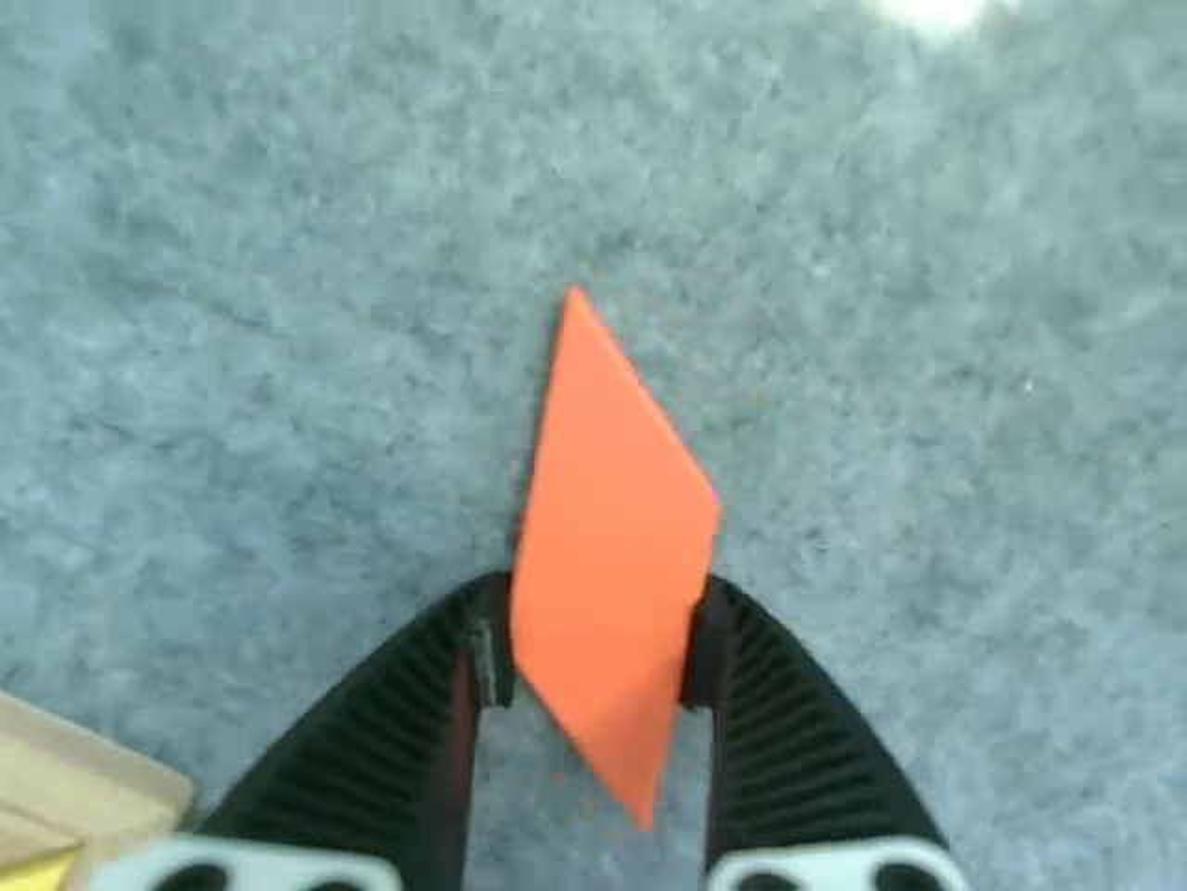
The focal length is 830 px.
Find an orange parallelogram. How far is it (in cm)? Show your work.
Location: (620, 518)
Edge pixels: (519, 541), (705, 575)
Span in pixels = √((705 − 519)² + (575 − 541)²) = 189 px
True span ≈ 2.6 cm
Depth = focal length × true span ÷ span in pixels = 830 × 2.6 ÷ 189 = 11.4 cm
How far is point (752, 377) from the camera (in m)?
0.119
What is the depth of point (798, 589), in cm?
12.6
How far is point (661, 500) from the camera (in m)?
0.113
